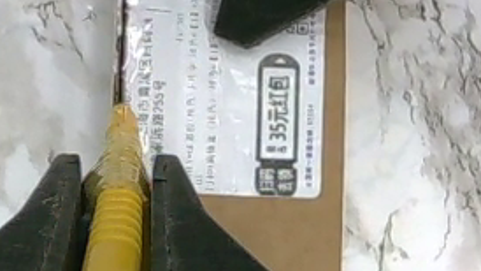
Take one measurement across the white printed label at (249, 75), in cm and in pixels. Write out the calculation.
Physical size: about 6.3 cm
Edge pixels: (125, 70), (323, 78)
Size in the image = sqrt((323 - 125)^2 + (78 - 70)^2) = 198 px
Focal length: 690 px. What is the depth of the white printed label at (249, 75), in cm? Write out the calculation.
Distance from the camera = focal length * physical size / size in the image = 690 * 6.3 / 198 = 22.0 cm
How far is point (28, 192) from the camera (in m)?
0.281
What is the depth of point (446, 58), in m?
0.298
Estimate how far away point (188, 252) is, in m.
0.093
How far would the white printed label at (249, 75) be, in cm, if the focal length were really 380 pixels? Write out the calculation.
Distance from the camera = focal length * physical size / size in the image = 380 * 6.3 / 198 = 12.1 cm
